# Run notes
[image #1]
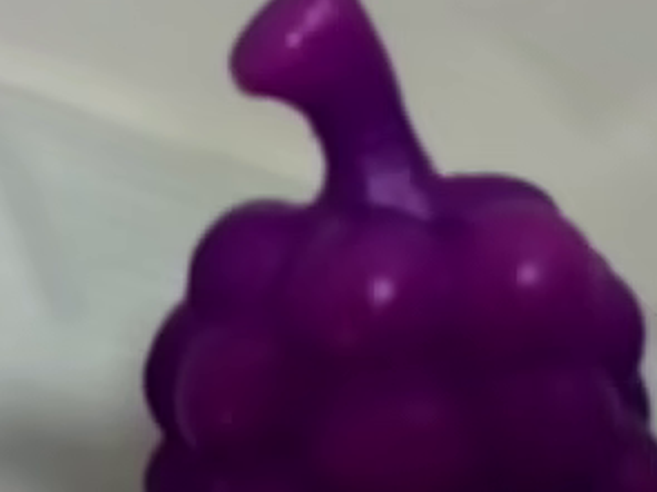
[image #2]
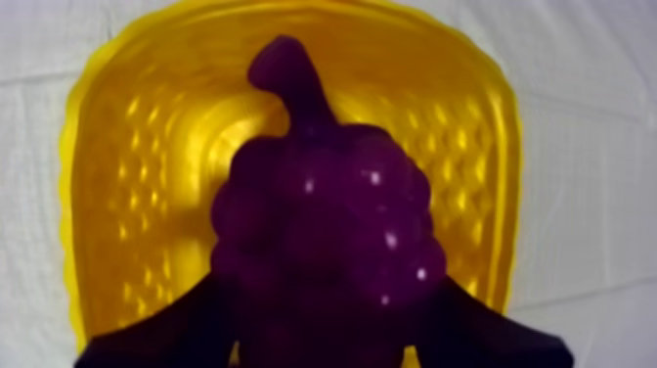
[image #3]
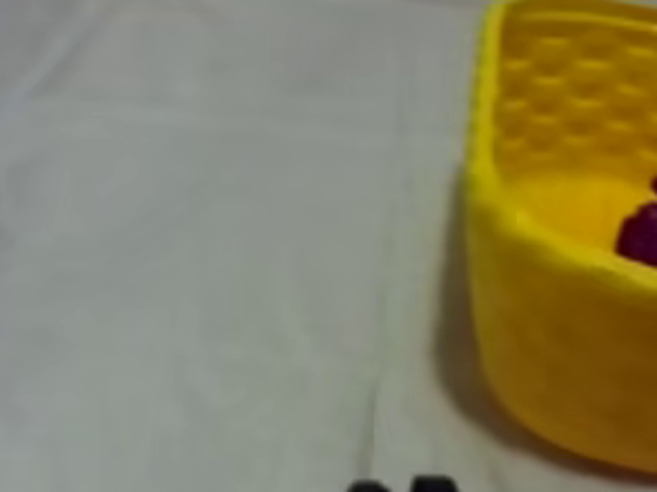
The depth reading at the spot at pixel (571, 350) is 27.5 cm.
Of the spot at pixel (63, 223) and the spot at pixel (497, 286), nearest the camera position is the spot at pixel (497, 286).
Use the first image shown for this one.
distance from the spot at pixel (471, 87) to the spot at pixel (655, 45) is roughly 10.1 cm
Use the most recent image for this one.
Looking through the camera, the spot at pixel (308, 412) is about 32.1 cm away.
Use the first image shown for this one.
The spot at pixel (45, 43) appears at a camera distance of 48.2 cm.
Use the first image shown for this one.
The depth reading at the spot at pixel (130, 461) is 42.5 cm.
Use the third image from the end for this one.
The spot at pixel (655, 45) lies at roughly 38.1 cm from the camera.
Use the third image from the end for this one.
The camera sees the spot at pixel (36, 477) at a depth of 40.8 cm.
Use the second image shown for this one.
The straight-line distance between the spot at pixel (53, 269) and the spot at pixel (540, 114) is 37.2 cm.
